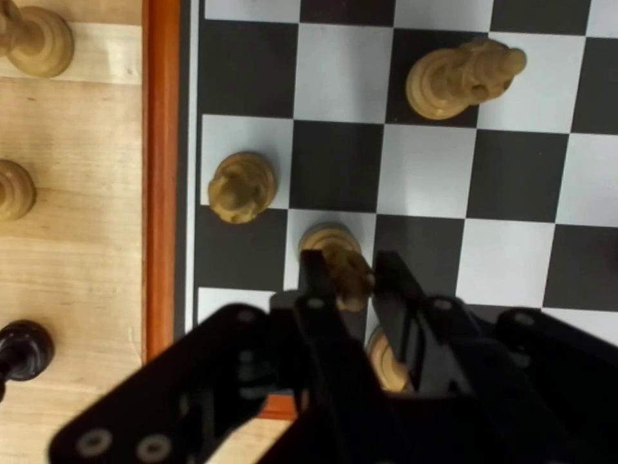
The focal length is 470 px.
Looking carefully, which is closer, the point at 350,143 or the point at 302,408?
the point at 302,408

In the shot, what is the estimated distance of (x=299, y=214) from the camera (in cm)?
21.7

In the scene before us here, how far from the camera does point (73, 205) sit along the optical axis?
0.757 feet

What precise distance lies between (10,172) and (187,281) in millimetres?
101

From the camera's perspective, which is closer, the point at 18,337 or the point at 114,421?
the point at 114,421

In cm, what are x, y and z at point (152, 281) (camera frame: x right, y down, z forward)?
(-7.7, 2.4, 22.7)

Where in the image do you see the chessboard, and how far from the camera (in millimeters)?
[159, 193], 215 millimeters

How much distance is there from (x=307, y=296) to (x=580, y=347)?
6.5 centimetres

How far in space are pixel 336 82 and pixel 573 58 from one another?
3.91 inches

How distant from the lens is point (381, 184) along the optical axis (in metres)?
0.216

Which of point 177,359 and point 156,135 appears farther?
point 156,135

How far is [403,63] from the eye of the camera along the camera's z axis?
0.206m

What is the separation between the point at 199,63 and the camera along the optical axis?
202 mm

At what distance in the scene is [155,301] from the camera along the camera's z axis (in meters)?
0.229

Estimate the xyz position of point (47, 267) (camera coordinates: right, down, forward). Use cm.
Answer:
(-13.7, 1.9, 23.7)

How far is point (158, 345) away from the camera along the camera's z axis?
23.5 centimetres

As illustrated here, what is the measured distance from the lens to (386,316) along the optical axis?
0.518ft

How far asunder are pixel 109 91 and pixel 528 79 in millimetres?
189
